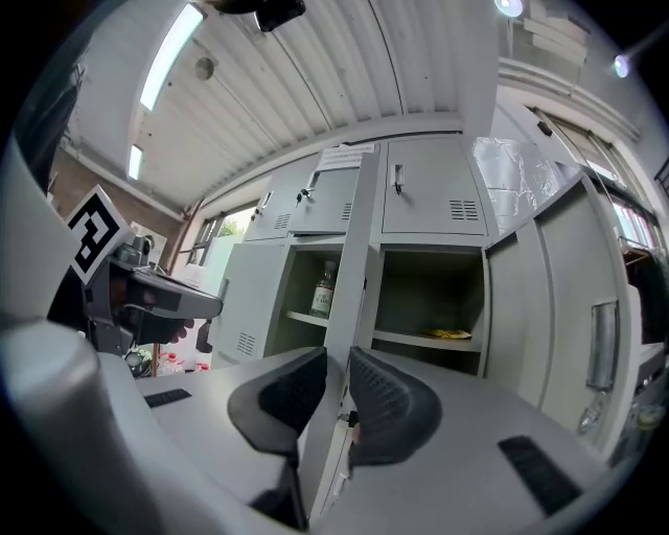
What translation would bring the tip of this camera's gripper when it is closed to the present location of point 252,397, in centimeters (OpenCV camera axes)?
(-2.6, -0.3, -5.9)

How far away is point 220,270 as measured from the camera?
2232 mm

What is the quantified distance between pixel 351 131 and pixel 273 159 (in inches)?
40.69

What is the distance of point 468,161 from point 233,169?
297.1 cm

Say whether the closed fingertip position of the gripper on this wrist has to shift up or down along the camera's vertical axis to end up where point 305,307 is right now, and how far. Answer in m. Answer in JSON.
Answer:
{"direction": "down", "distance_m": 0.088}

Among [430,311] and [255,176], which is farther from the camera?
[255,176]

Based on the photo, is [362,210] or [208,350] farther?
[208,350]

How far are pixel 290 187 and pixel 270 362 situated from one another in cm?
72.5

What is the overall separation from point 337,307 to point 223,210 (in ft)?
12.285

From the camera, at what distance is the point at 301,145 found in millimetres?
1504

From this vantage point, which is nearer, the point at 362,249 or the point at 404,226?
the point at 362,249

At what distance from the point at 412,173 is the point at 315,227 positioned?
34.1cm

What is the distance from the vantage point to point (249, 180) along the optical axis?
78.66 inches

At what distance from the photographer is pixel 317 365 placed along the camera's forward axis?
0.096 meters

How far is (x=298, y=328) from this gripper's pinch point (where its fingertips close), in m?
0.499

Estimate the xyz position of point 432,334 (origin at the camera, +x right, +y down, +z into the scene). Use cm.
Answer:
(31.2, 21.2, 45.5)

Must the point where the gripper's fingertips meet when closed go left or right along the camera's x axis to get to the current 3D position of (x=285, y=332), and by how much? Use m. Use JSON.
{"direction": "left", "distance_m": 0.166}

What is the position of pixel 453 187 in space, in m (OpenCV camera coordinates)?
(0.317, -0.227, 0.347)

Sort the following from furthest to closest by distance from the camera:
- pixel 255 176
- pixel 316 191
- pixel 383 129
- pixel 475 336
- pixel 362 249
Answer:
pixel 255 176
pixel 383 129
pixel 316 191
pixel 475 336
pixel 362 249

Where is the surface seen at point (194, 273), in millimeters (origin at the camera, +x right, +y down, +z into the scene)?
(-1601, 32, 1431)

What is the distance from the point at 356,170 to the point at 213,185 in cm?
335.6

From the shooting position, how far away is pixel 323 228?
45.2 centimetres

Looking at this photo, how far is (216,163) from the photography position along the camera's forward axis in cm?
187.7

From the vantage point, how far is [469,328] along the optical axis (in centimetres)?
40.1

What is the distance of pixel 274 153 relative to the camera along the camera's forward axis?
5.683ft

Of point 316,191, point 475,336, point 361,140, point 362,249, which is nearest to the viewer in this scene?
point 362,249

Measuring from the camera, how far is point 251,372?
2.54 inches
